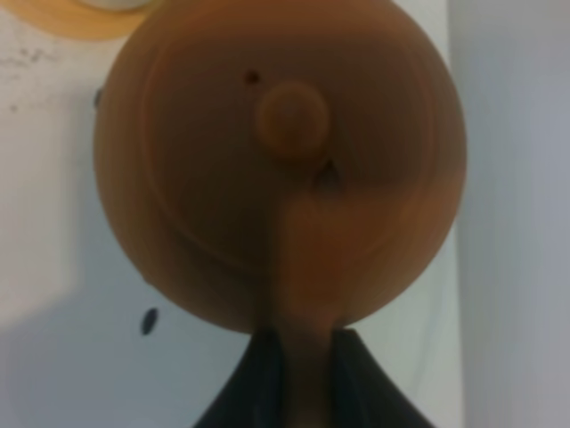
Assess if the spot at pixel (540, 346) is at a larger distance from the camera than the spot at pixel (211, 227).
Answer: yes
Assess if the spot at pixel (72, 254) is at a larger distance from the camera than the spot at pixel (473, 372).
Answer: no
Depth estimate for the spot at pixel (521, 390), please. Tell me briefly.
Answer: Looks like 36.2 cm.
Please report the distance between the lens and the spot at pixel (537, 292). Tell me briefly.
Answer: That's 34.5 cm.
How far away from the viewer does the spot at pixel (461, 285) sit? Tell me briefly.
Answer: Its depth is about 32.9 cm.
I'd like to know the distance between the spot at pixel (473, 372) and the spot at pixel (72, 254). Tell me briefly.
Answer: I get 26.5 cm.
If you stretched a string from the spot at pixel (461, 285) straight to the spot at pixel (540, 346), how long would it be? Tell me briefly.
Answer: It's about 7.6 cm.
